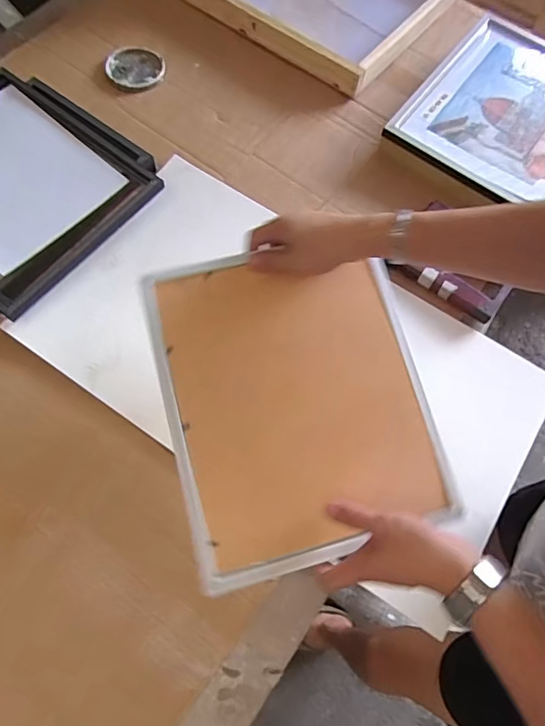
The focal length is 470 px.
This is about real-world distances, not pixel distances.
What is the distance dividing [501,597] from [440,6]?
3.178ft

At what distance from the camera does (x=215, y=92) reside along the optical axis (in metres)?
0.757

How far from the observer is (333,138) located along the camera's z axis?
73.4cm

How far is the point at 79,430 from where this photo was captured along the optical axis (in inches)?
21.74

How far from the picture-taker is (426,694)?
0.648m

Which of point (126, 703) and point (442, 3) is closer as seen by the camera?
point (126, 703)

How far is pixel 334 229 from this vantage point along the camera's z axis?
45.0 cm

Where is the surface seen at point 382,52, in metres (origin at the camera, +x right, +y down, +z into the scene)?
(0.176, -0.499, 0.749)

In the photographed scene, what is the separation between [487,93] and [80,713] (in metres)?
0.975

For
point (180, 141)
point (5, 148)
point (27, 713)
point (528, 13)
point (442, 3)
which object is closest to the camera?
point (27, 713)

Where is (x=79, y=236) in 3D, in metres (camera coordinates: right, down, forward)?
(-0.256, -0.168, 0.621)

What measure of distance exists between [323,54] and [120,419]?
644mm

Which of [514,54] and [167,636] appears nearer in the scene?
[167,636]

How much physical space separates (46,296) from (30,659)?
40.0 centimetres

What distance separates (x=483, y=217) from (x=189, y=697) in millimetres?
540

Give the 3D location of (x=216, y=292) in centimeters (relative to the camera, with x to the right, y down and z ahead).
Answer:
(-6.1, -7.6, 50.7)

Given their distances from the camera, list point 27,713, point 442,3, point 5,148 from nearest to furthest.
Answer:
point 27,713, point 5,148, point 442,3

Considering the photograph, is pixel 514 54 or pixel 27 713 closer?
pixel 27 713

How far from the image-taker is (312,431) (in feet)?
1.644

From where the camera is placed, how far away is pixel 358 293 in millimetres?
502

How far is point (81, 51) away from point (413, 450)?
0.824 metres

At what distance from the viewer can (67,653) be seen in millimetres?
480

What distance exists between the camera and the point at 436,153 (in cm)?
67.9
